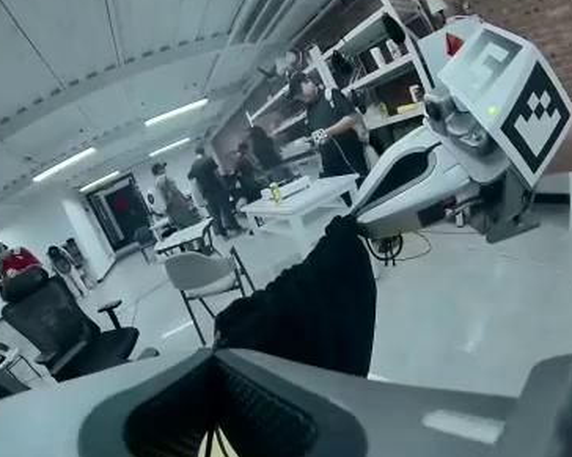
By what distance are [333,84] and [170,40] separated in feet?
6.261

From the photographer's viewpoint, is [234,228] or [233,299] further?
[234,228]

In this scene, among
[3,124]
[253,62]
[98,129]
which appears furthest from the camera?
[253,62]

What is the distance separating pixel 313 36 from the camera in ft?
9.148

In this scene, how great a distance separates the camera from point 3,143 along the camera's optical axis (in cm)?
137.3

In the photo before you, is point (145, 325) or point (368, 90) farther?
point (368, 90)

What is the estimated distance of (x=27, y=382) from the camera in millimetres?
1254

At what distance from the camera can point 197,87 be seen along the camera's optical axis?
3723 mm

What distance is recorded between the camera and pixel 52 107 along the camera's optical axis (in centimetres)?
162.3

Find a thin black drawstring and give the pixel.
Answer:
(209, 456)

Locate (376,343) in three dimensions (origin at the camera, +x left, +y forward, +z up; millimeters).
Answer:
(-534, 1303, -629)

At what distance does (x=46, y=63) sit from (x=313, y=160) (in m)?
3.194

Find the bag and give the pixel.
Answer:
(318,303)

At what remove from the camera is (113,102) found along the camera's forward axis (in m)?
2.611

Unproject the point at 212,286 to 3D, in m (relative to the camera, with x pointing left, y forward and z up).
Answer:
(0.472, 1.504, -0.393)

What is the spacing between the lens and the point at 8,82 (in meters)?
0.984

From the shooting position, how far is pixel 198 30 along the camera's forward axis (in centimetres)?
221.6

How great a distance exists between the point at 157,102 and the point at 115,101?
37.82 inches

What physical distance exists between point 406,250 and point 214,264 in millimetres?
1602
